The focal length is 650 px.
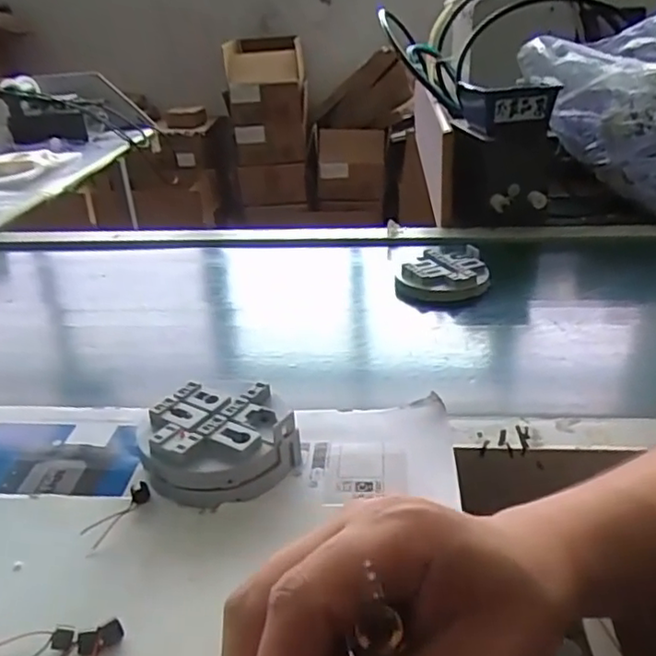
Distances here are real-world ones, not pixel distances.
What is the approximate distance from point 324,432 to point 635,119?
68.1cm

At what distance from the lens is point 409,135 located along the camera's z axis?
2.51 m

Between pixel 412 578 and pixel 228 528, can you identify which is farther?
pixel 228 528

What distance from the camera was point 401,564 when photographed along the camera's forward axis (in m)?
0.19

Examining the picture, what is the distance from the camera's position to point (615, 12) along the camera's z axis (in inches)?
46.20

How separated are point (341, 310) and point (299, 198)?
1.64m

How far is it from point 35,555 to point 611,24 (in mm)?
1284

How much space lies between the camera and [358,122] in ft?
8.34

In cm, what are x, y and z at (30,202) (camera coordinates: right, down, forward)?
(-49.9, -21.1, 109.3)

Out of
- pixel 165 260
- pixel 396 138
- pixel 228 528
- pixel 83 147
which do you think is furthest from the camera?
pixel 396 138

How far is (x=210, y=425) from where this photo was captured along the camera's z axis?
1.435 ft

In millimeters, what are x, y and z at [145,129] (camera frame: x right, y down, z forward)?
(-446, -485, 1588)

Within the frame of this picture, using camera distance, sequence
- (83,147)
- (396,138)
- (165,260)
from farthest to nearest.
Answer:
1. (396,138)
2. (83,147)
3. (165,260)

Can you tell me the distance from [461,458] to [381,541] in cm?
28.7

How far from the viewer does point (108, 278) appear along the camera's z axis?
91.1 centimetres

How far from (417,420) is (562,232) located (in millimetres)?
487

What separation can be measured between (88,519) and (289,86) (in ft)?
7.41

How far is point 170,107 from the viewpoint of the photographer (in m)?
2.59

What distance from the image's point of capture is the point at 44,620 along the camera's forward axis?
13.56 inches

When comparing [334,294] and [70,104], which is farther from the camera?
[70,104]

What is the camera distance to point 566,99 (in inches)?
37.71

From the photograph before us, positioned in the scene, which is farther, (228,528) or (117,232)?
(117,232)

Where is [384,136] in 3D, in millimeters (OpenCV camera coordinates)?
(220, -741, 2521)
